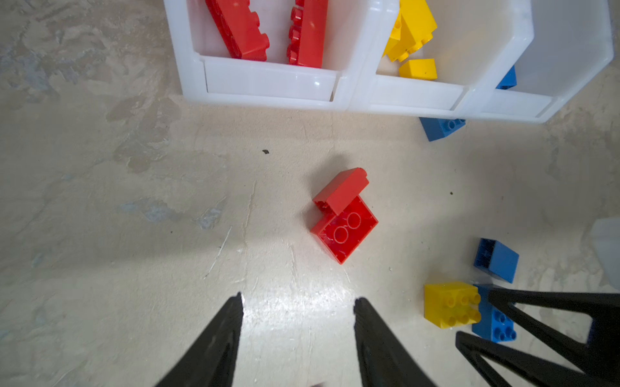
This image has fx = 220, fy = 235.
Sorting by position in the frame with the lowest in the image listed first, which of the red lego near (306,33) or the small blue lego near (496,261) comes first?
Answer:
the small blue lego
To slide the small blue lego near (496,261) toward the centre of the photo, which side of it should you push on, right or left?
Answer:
right
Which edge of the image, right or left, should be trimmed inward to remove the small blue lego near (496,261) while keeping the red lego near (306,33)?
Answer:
right
